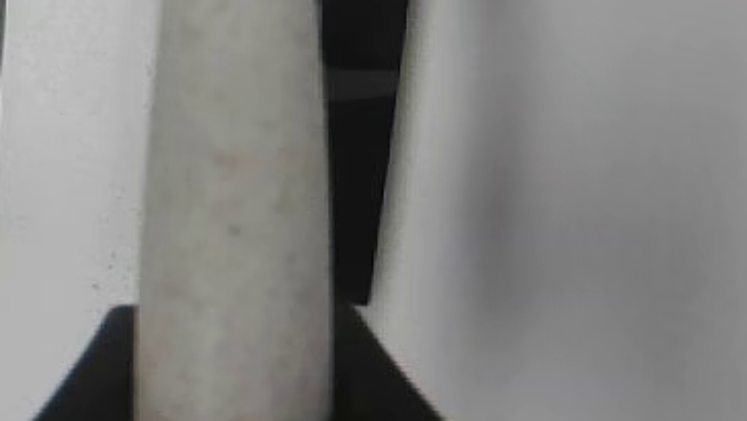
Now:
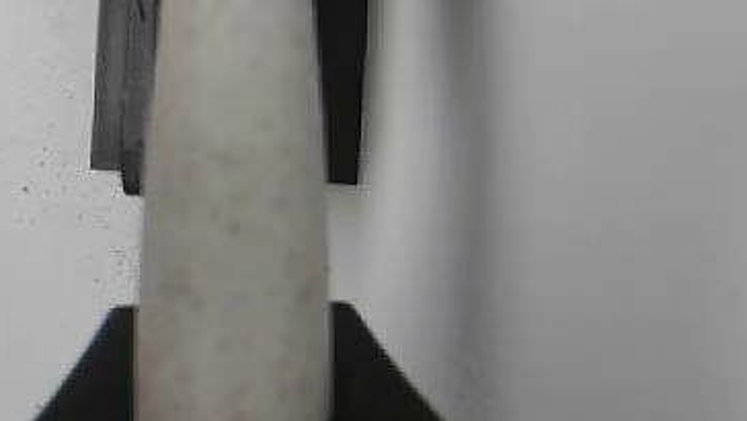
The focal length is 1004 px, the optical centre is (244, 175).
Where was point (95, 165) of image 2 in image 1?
hidden
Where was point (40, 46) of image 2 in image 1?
[113, 172]
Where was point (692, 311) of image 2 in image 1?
[633, 416]
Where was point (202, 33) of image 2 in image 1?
moved
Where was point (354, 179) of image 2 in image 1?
[365, 296]
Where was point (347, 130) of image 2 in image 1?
[362, 257]
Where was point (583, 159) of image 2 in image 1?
[554, 290]
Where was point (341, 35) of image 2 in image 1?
[362, 181]
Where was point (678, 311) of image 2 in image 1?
[621, 415]
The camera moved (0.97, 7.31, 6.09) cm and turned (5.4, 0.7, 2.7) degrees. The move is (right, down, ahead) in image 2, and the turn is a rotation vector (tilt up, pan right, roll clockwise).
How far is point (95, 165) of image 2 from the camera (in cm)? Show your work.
In image 1: hidden, so can't triangulate
Depth by eye ≈ 29.6 cm
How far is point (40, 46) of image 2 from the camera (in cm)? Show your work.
In image 1: (113, 172)
Lens distortion: small
Without the rotation = (113, 172) rotated by (-5.4, -0.7, -2.7) degrees = (102, 273)
Shift in y = 273 - 46 = 227 px
Pixels from centre = 273 - 175 = 98 px
Depth = (focal length · move down - pixels from centre · move ahead) / shift = (1004 · 7.31 - 98 · 6.09) / 227 = (7339.24 - 596.82) / 227 = 6742.42 / 227 = 29.7 cm
